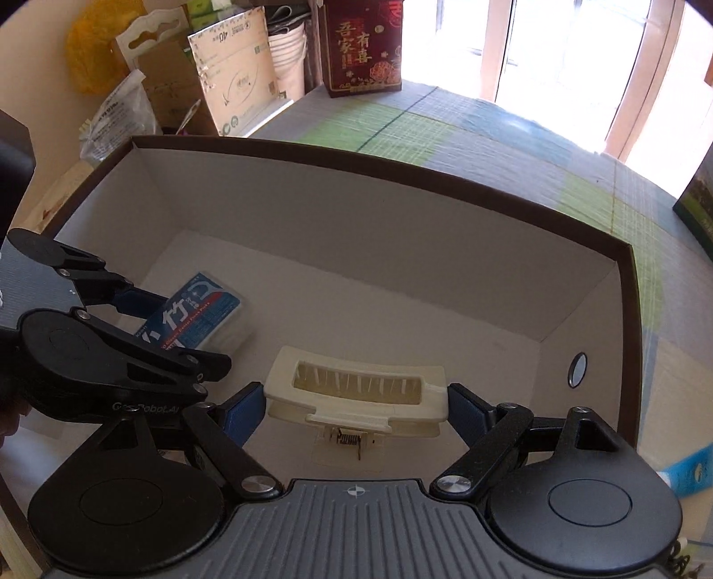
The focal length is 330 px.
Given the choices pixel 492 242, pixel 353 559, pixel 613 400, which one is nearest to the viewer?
pixel 353 559

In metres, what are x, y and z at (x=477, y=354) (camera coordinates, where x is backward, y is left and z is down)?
(-0.213, -0.085, 0.032)

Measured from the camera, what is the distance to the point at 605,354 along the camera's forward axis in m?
0.12

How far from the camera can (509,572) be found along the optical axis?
1.31 inches

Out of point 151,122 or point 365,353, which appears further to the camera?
point 151,122

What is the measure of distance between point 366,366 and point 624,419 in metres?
0.11

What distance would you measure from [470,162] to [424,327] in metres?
0.20

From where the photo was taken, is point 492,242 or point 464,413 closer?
point 464,413

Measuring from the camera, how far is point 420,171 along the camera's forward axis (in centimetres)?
14.3

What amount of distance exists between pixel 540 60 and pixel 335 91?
1.20m

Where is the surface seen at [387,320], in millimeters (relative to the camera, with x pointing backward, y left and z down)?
(-229, -24, 9)

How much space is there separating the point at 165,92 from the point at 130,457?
107.0 cm

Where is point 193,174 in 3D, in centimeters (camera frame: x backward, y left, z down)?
(-20.1, 11.1, -9.3)

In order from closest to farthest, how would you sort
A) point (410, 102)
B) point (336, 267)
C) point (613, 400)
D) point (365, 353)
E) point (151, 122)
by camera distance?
point (613, 400) → point (365, 353) → point (336, 267) → point (410, 102) → point (151, 122)

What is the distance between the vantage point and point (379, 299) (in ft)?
0.78

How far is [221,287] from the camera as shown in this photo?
214mm

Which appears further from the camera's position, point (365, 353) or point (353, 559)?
point (365, 353)

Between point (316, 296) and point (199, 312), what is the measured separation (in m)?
0.09

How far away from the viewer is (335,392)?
0.454ft

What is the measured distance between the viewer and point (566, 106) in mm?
1022

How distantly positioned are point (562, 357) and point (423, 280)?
101mm

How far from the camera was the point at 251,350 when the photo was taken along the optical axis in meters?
0.22

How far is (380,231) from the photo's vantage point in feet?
0.61
